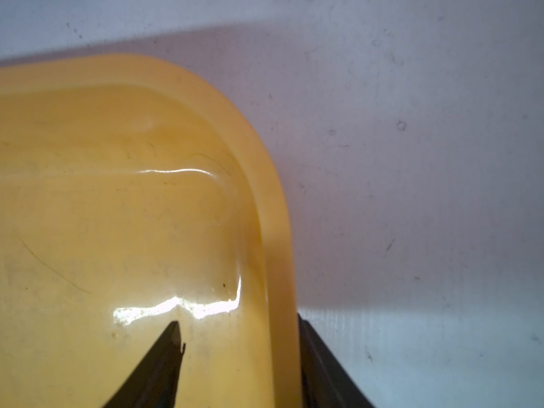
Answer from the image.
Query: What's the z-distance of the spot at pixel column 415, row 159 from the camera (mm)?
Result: 132 mm.
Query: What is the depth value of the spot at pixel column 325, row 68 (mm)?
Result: 129 mm.
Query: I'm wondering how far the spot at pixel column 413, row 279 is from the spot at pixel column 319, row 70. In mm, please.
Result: 117 mm.
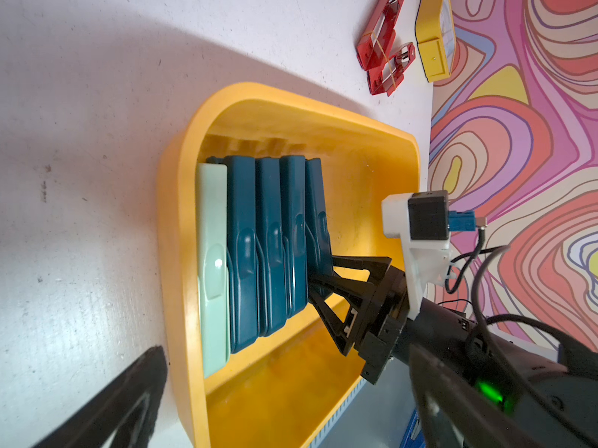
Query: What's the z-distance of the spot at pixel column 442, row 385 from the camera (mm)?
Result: 78 mm.
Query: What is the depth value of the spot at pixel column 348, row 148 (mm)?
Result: 317 mm.
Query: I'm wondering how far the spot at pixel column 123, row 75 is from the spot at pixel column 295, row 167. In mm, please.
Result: 127 mm.
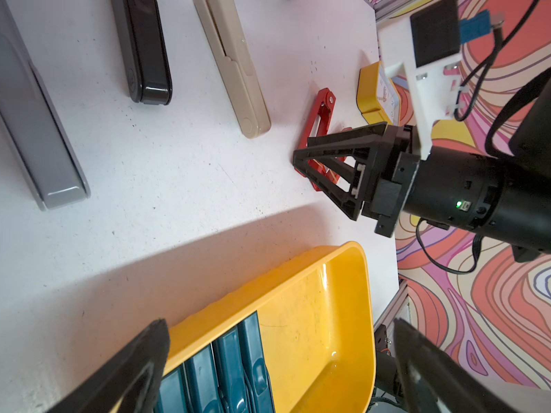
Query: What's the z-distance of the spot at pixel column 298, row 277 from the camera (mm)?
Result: 238 mm.
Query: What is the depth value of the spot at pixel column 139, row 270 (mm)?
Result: 200 mm.
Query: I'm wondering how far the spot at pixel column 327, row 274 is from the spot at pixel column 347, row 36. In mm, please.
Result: 442 mm.
